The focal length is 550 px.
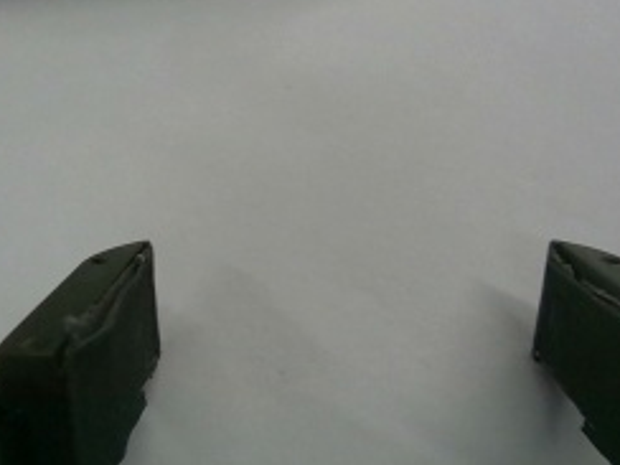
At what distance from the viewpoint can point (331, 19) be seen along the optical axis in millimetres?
154

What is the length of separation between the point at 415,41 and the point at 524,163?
0.046 m

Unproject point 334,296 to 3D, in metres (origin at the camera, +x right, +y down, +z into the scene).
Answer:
(0.005, 0.013, 0.113)

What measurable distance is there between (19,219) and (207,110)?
0.050 meters

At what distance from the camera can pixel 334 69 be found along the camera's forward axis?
145 millimetres

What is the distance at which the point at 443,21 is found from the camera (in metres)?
0.154

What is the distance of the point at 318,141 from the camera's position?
0.133 m

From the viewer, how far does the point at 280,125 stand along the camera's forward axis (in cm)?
13.5

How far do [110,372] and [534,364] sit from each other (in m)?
0.074

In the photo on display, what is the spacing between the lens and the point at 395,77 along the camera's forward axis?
5.65 inches

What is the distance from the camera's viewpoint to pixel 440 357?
0.352ft

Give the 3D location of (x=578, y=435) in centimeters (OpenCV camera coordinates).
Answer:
(4.6, 3.5, 9.4)

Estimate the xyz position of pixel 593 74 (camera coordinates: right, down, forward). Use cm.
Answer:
(7.3, -4.1, 14.5)

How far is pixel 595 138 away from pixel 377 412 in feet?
0.281

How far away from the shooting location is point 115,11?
0.156 metres

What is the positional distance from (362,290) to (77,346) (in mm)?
63

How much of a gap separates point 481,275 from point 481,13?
0.081 meters

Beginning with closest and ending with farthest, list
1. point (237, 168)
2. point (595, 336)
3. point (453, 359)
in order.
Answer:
point (595, 336) → point (453, 359) → point (237, 168)

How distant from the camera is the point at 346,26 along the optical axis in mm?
153

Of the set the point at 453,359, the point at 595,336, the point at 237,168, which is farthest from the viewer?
the point at 237,168

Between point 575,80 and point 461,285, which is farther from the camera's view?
point 575,80

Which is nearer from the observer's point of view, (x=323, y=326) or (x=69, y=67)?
(x=323, y=326)

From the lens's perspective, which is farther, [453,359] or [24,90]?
[24,90]
